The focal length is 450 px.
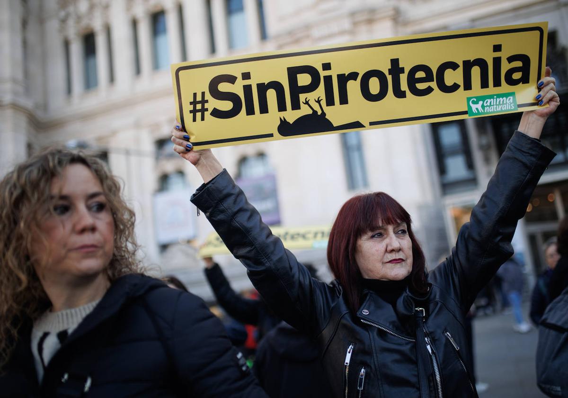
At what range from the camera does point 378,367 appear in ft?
5.64

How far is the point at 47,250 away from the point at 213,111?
941 millimetres

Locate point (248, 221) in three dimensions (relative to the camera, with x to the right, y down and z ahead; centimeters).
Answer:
(-15, 9, 185)

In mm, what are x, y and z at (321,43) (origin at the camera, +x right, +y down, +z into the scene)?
(1137, -4697, 13492)

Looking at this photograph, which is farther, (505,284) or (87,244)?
(505,284)

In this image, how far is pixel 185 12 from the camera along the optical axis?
17.3 metres

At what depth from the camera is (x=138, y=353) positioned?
4.73 feet

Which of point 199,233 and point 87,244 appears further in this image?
point 199,233

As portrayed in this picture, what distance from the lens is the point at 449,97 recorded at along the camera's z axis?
213 centimetres

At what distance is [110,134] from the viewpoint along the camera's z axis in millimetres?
17609

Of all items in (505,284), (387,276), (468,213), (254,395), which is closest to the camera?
(254,395)

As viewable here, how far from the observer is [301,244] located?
4879 mm

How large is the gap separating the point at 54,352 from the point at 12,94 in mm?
18256

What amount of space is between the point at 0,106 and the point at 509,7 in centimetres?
1741

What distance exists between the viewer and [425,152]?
1344cm

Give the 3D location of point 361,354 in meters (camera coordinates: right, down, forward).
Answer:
(0.31, 0.61, 1.76)

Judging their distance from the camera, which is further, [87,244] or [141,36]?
[141,36]

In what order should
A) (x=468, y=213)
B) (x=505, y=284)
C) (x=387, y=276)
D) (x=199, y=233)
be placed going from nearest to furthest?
(x=387, y=276)
(x=505, y=284)
(x=468, y=213)
(x=199, y=233)

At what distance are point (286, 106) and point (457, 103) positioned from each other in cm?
82

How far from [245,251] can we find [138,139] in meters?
16.4

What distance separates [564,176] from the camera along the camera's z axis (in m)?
12.5

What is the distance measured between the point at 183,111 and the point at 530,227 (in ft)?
45.3

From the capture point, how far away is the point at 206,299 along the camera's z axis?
14.8m
